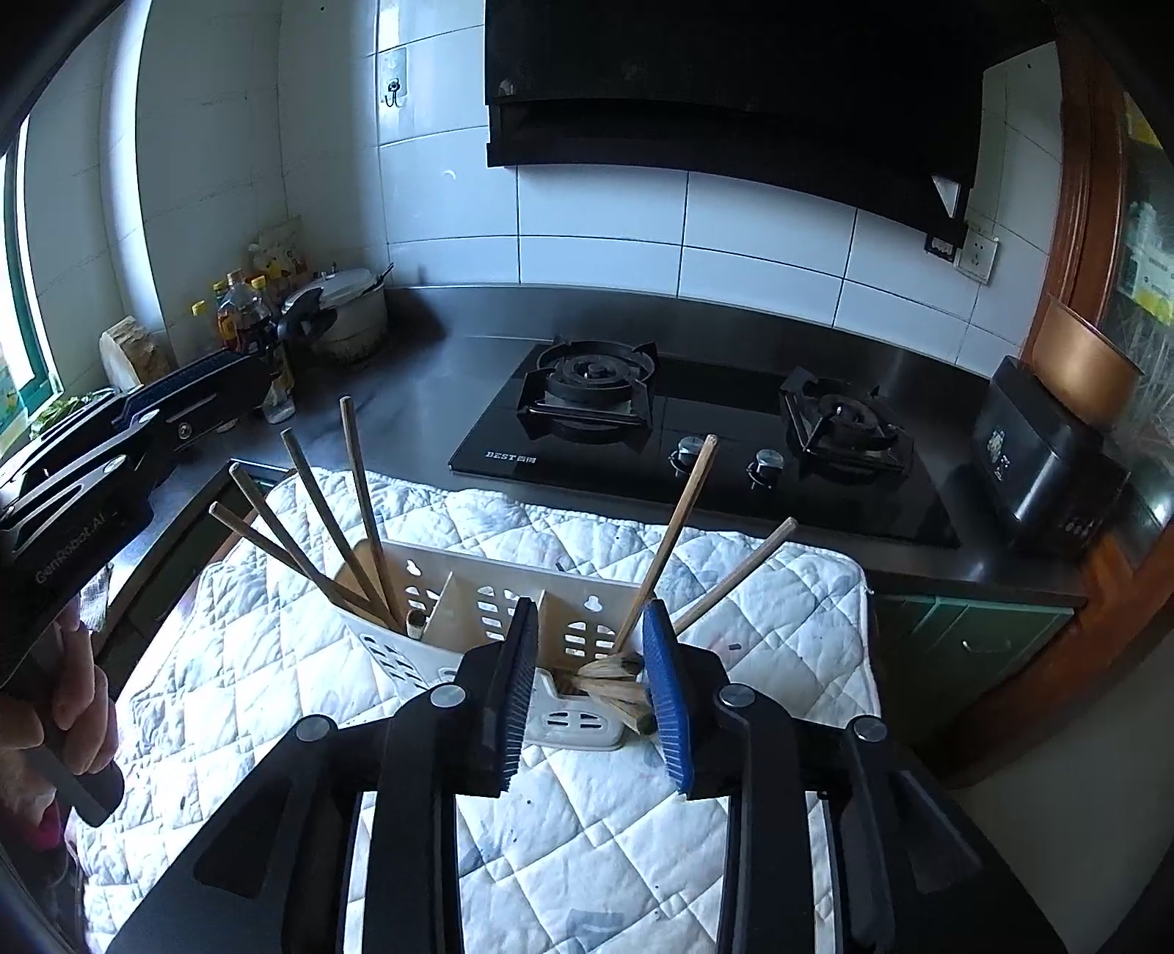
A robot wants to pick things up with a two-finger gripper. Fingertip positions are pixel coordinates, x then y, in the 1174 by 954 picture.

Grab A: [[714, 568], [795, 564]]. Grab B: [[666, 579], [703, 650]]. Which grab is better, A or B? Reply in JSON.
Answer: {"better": "A", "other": "misses"}

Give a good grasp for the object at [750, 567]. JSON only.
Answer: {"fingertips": [[729, 538], [770, 608]]}

